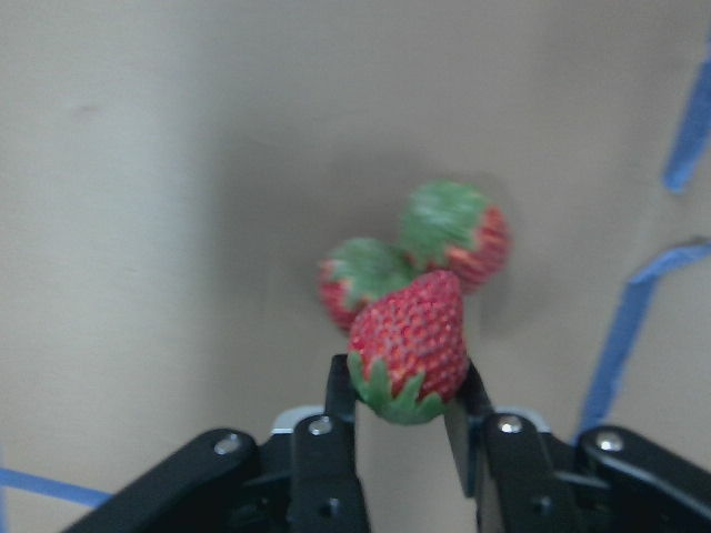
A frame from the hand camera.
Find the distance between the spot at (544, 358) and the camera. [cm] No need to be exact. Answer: 18 centimetres
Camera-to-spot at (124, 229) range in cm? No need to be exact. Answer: 19 centimetres
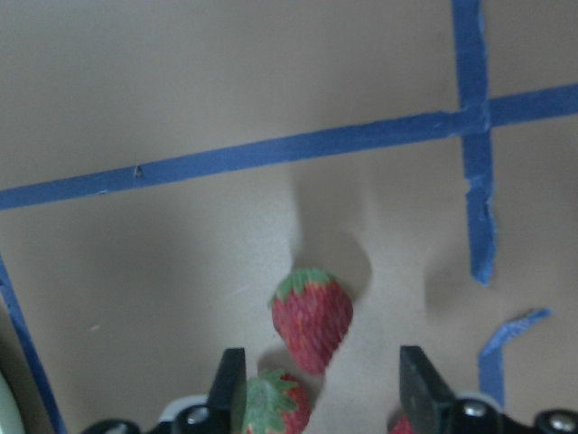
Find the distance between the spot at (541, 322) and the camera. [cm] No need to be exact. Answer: 16 centimetres
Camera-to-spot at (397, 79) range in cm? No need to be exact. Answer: 15 centimetres
